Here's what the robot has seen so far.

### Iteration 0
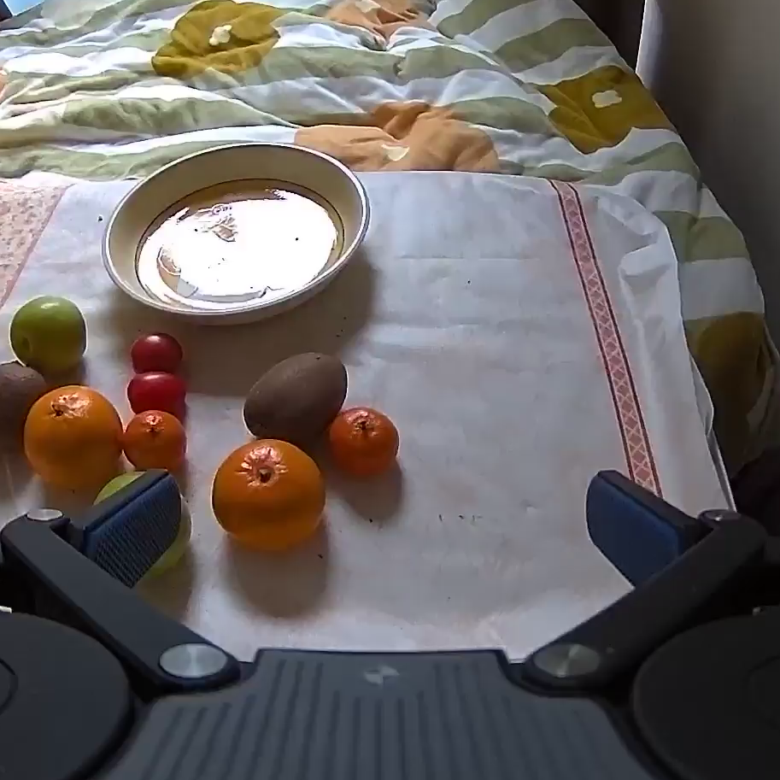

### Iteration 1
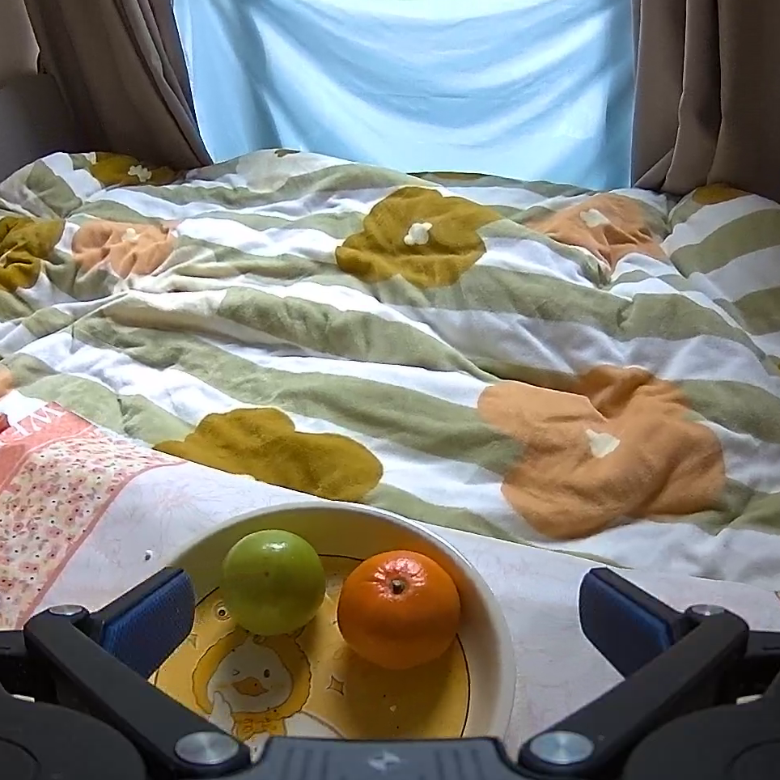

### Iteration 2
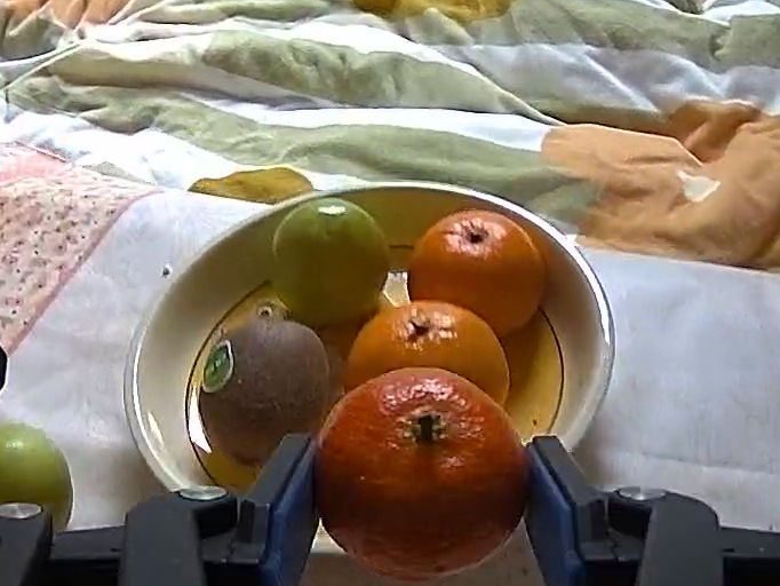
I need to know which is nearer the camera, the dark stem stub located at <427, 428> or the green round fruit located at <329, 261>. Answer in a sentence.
Comparing how far the dark stem stub located at <427, 428> and the green round fruit located at <329, 261> are from the camera, the nearer is the dark stem stub.
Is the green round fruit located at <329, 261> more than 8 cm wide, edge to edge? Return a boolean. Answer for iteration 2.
false
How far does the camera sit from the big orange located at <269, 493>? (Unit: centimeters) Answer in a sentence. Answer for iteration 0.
The camera sees the big orange located at <269, 493> at a depth of 30.4 cm.
